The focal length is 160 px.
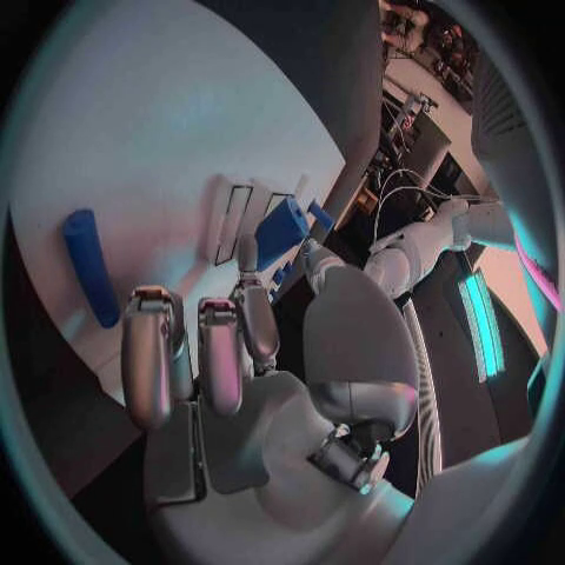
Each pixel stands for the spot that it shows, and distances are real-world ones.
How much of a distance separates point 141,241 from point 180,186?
0.106 ft

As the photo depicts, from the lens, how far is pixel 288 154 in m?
0.12

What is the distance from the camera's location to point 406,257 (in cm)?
27.7

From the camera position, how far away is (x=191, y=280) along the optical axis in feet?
0.39

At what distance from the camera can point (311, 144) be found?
139 millimetres

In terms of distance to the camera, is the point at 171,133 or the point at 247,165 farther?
the point at 247,165

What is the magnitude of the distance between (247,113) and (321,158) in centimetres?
13.5

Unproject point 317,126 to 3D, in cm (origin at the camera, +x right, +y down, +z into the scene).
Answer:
(3.9, -12.5, 12.7)

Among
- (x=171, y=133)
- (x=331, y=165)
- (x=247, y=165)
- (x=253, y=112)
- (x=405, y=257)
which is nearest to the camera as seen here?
(x=171, y=133)

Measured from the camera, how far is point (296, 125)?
107 mm

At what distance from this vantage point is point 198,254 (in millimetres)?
111

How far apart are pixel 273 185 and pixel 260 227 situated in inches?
1.50

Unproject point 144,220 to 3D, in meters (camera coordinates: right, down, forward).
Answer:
(-0.069, -0.025, 0.062)

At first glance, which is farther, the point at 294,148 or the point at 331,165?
the point at 331,165

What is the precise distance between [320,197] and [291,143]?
0.496ft

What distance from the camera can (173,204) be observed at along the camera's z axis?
0.07 m

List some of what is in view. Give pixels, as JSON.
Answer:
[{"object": "blue block", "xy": [283, 231]}, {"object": "loose blue cylinder", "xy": [90, 280]}]

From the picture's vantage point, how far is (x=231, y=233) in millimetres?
117
